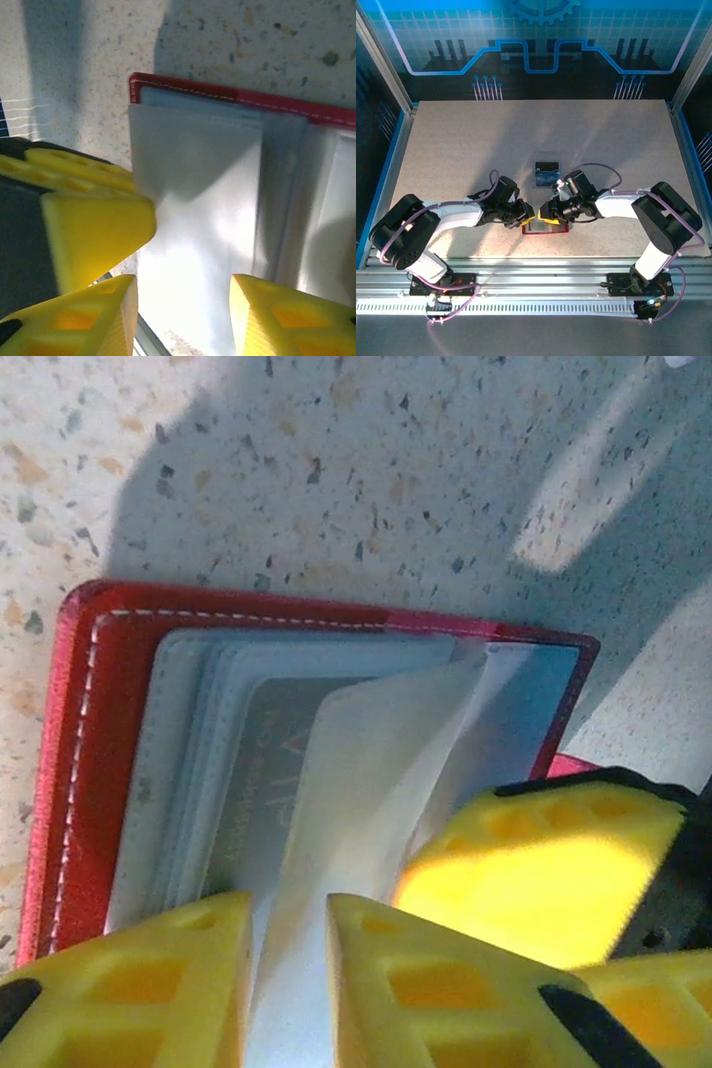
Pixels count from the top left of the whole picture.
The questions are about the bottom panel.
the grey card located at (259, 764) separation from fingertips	0.029 meters
